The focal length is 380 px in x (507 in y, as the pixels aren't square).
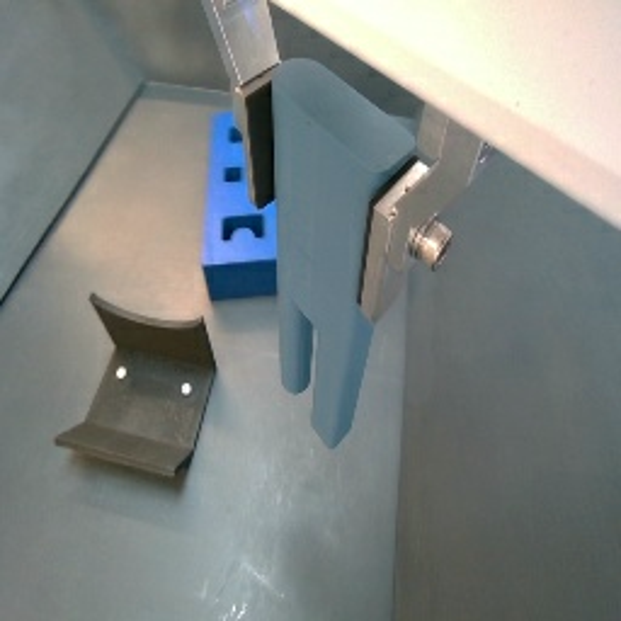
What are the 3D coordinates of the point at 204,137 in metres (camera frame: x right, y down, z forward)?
(-0.160, -0.212, 0.614)

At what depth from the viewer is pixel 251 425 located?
395 millimetres

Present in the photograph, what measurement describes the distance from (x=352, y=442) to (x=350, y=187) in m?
0.303

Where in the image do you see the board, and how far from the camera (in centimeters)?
(238, 236), 44.7 centimeters

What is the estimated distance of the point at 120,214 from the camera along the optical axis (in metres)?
0.535

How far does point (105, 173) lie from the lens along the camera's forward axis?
57.4 centimetres

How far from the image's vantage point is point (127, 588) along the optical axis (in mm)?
328

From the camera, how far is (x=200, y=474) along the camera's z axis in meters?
0.372

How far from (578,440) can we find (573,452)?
0.013 metres

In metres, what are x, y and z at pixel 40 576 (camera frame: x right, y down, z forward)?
(-0.233, 0.176, 0.332)

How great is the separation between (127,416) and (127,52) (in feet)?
1.739

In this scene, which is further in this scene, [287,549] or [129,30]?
[129,30]

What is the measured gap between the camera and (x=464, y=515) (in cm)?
32.6

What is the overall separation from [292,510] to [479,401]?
20.2cm

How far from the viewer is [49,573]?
33.3 centimetres

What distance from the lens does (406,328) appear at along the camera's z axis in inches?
17.62

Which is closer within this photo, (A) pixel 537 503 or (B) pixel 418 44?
(B) pixel 418 44

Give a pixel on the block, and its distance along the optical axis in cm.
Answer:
(323, 255), 14.1 cm

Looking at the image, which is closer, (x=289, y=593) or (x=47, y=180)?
(x=289, y=593)
